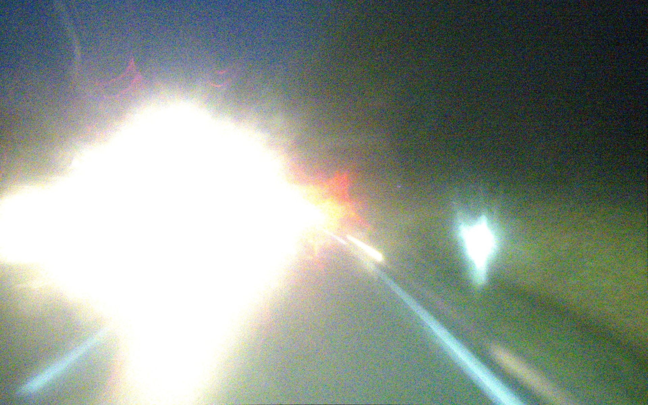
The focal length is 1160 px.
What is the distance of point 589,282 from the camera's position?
48.0 ft

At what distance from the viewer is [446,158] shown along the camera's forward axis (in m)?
44.9

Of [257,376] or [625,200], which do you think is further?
[625,200]

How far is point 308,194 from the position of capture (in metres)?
23.6

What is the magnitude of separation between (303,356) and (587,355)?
8.11ft

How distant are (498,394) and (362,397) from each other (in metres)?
1.05

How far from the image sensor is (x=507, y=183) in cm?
3493

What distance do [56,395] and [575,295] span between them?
778 cm

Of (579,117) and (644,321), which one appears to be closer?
(644,321)

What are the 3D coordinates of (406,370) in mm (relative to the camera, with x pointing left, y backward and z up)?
(-710, -9710, -1431)

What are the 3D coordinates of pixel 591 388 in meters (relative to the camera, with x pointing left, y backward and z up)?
(-1.88, -8.06, -1.32)

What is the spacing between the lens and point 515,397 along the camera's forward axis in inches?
331

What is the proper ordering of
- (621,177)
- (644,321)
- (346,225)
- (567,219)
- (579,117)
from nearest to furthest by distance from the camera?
(644,321) < (567,219) < (621,177) < (346,225) < (579,117)

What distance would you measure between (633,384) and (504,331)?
3.14m

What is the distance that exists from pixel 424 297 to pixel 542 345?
6007 millimetres

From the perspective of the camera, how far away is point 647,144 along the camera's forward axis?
20937 mm

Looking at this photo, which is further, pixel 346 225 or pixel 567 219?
pixel 346 225

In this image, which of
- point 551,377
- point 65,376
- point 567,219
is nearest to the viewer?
point 551,377

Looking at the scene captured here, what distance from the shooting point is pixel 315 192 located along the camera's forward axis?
23662mm

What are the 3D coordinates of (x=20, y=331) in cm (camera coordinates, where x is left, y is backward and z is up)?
(307, -1180, -135)

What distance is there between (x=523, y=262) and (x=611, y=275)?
420 cm

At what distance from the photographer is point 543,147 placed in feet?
88.6

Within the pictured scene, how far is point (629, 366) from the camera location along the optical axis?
8813mm
